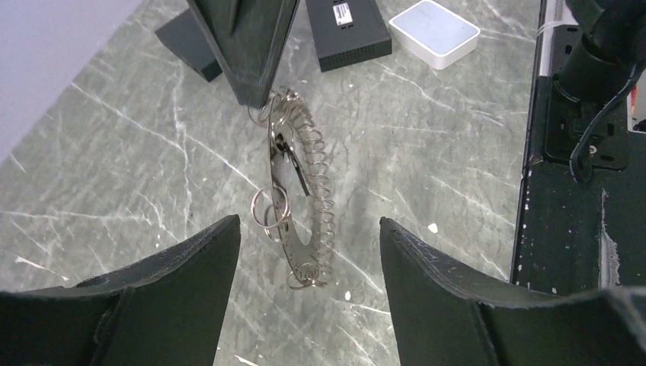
> Tell me whether the white box at (431, 30) sits left of the fingers. True or false?
false
